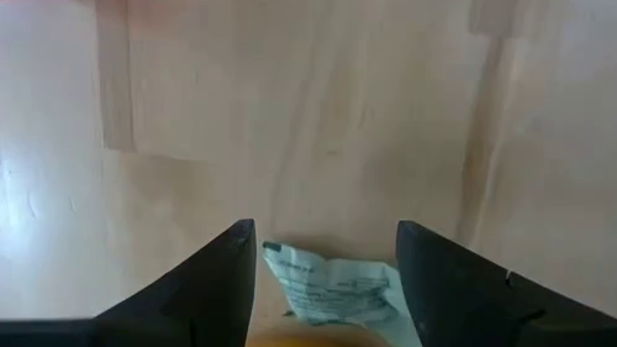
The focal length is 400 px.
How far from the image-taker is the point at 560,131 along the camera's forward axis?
108 millimetres

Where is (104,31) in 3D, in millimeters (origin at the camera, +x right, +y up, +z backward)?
(-63, 44, -119)

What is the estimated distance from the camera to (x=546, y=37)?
0.333 ft

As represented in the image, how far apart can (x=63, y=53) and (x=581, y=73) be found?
14.9cm

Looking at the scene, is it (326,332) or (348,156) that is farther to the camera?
(326,332)

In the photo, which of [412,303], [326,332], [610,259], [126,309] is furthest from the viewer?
[326,332]

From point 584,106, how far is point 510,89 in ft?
0.062

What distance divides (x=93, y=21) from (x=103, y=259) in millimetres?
84

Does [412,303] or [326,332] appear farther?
[326,332]

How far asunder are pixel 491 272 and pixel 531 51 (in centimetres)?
6.1

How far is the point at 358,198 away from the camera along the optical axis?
0.123 meters

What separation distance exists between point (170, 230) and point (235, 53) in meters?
0.065

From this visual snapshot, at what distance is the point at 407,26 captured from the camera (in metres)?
0.106

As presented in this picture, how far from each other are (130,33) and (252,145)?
0.164ft

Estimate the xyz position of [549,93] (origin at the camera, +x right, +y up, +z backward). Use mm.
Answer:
(62, 21, -105)

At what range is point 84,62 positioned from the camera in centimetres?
12.3

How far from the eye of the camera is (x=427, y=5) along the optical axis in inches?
4.07

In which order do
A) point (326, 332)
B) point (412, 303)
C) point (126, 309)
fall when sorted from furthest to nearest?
point (326, 332)
point (412, 303)
point (126, 309)

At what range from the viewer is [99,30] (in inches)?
4.68

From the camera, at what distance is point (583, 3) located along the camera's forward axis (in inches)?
3.86

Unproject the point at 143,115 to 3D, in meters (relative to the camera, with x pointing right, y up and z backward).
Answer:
(-0.053, 0.019, -0.125)

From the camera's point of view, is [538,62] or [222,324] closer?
[222,324]

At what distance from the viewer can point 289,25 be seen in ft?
0.361
